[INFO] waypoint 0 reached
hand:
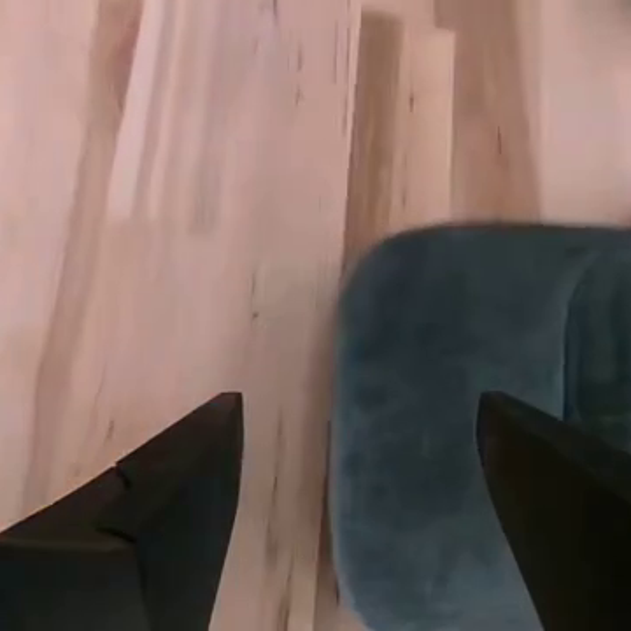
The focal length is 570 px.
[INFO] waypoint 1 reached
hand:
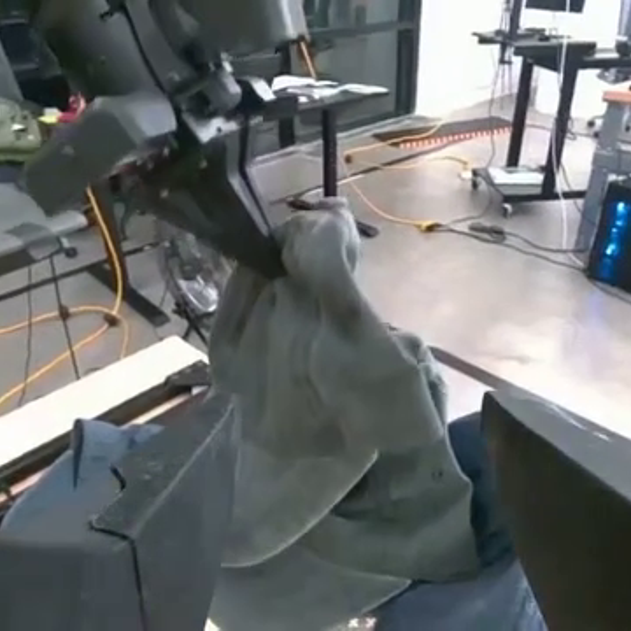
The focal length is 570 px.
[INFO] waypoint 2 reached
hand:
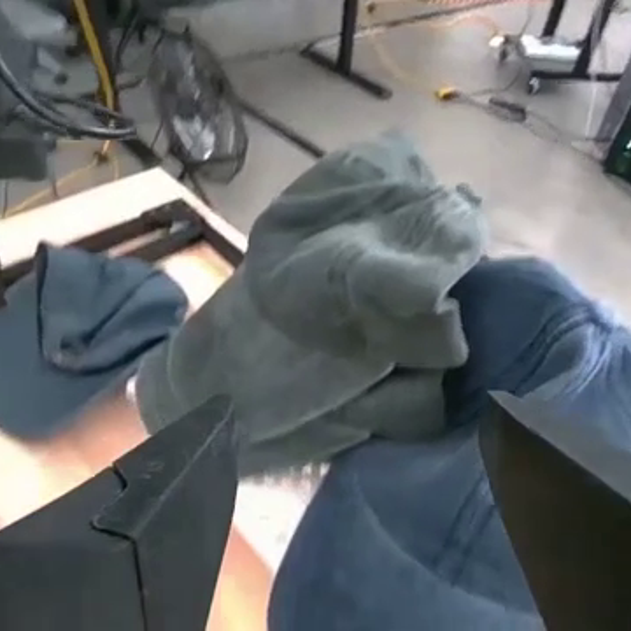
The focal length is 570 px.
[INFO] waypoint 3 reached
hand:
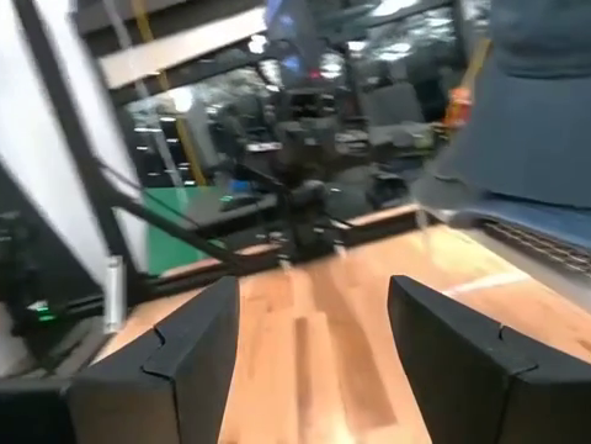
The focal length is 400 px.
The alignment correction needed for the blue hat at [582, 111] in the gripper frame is 15.8 centimeters to the right and 3.6 centimeters up.
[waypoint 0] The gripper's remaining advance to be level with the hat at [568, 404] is 5.8 centimeters.
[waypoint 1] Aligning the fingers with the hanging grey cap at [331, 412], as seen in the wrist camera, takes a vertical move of 9.0 centimeters down.
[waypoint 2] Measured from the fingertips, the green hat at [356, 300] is 15.3 centimeters away.
